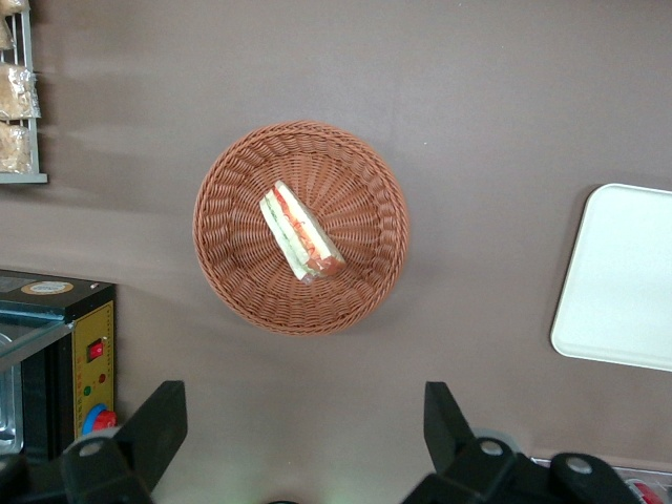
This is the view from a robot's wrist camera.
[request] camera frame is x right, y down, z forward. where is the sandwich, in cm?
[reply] (-3.0, 0.0, 48.4)
